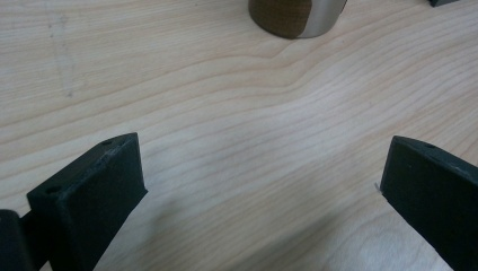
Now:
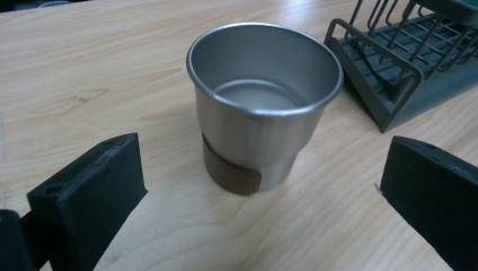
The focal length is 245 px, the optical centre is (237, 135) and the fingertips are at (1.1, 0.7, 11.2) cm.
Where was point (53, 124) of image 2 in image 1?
out of view
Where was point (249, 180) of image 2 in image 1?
[297, 9]
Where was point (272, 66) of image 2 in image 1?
out of view
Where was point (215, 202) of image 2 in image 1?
[260, 41]
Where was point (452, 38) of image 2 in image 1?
out of view
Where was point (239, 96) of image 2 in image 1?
out of view
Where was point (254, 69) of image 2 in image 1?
out of view
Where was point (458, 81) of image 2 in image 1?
out of view
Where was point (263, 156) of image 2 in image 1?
out of view
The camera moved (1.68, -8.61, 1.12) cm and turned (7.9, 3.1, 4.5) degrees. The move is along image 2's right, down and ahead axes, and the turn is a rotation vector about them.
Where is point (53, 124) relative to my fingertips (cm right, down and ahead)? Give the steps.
Same point in image 1: out of view, so can't triangulate
Depth ≈ 19.4 cm
Right of the camera ≈ -14.8 cm
Down from the camera ≈ -0.8 cm
Offset = (right, down, depth) - fingertips = (-14.8, -0.8, 19.4) - (1.1, 0.7, 11.2) = (-15.9, -1.5, 8.2) cm
Would the fingertips close on that exact spot? no
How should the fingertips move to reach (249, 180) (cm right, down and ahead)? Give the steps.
Same point in image 1: (297, 9)
Lens distortion: small
Corrected for the turn = (297, 9) rotated by (-7.9, -3.1, -4.5) degrees = (272, 47)
Parallax in y = 47 - 180 = -133 px
Pixels from centre = 47 - 135 = -88 px
Depth = (focal length * move down - pixels from centre * move ahead) / parallax = (245 * (-8.61) - (-88) * 1.12) / (-133) = (-2109.45 - (-98.56)) / (-133) = -2010.89 / (-133) = 15.1 cm
Right of the camera = (x - centre x) * depth / focal length = (249 - 237) * 15.1 / 245 = 0.7 cm
Down from the camera = (y - centre y) * depth / focal length = (180 - 135) * 15.1 / 245 = 2.8 cm
Offset = (right, down, depth) - fingertips = (0.7, 2.8, 15.1) - (1.1, 0.7, 11.2) = (-0.4, 2.1, 3.9) cm
Would the fingertips close on that exact spot? no
